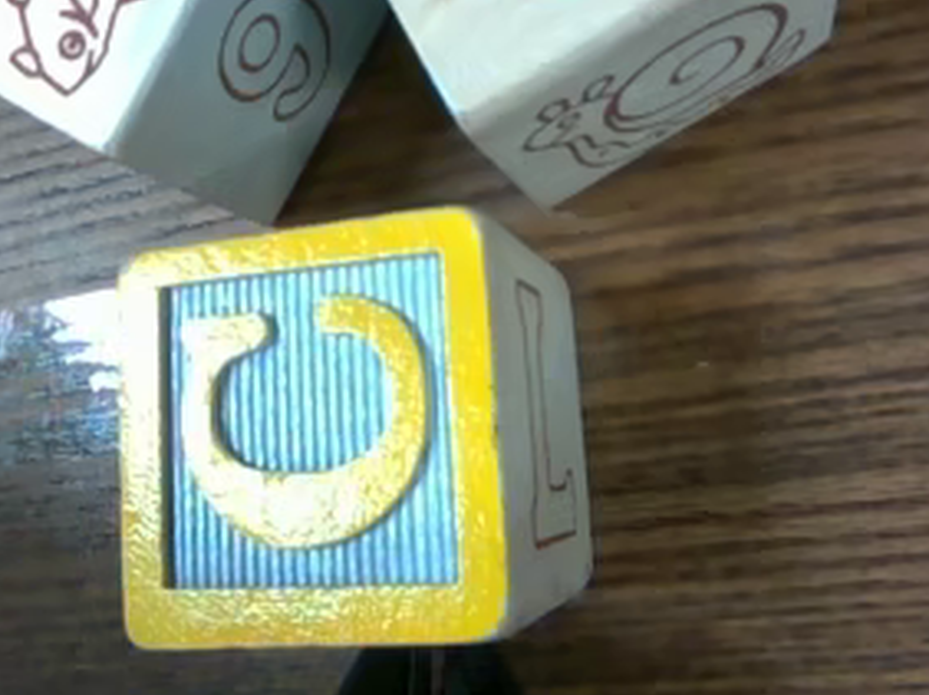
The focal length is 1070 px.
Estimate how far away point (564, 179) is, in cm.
9.5
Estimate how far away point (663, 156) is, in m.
0.10
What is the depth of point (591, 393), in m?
0.10
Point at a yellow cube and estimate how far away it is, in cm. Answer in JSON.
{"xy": [354, 419], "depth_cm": 7.1}
